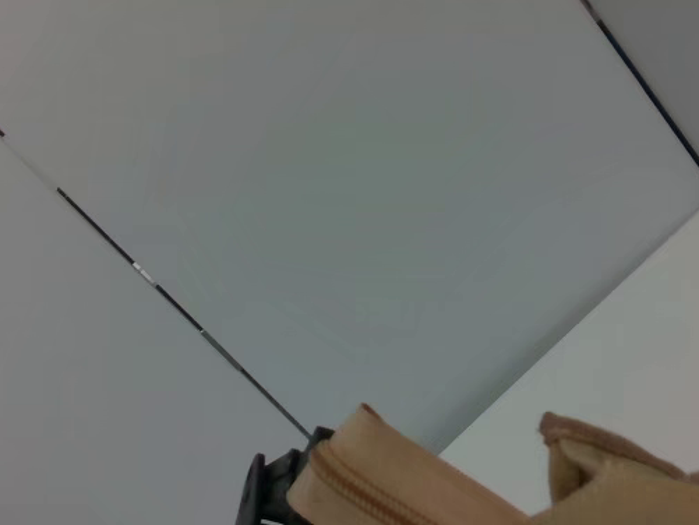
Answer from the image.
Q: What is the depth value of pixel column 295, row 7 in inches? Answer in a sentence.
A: The z-distance from the camera to pixel column 295, row 7 is 24.2 inches.
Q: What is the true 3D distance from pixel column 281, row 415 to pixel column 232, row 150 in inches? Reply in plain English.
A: Straight-line distance, pixel column 281, row 415 to pixel column 232, row 150: 8.6 inches.
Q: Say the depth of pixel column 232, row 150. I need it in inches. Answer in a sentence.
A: Pixel column 232, row 150 appears at a camera distance of 24.9 inches.
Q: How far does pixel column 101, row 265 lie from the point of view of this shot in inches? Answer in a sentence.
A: The distance between the lens and pixel column 101, row 265 is 24.9 inches.
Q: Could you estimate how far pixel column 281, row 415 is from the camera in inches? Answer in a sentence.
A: Measured from the camera, pixel column 281, row 415 is 27.2 inches away.
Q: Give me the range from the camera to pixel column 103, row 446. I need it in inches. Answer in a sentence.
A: Relative to the camera, pixel column 103, row 446 sits at a depth of 26.2 inches.
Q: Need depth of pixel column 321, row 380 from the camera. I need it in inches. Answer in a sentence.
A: In camera coordinates, pixel column 321, row 380 has a depth of 27.2 inches.
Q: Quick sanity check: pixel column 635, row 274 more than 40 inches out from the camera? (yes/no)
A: no
